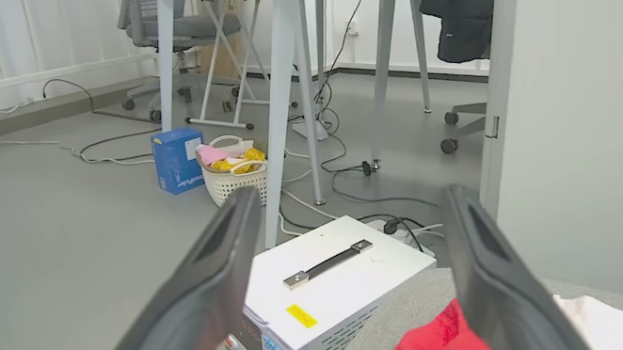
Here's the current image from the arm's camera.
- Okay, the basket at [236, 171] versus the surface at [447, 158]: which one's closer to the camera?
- The basket at [236, 171].
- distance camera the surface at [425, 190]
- ~1.48 m.
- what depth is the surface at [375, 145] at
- ~1.67 m.
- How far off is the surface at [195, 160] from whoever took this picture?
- ~1.58 m.
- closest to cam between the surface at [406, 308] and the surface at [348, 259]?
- The surface at [406, 308].
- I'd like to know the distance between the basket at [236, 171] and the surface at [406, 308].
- ~0.97 m.
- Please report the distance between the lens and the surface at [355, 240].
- ~0.92 m.
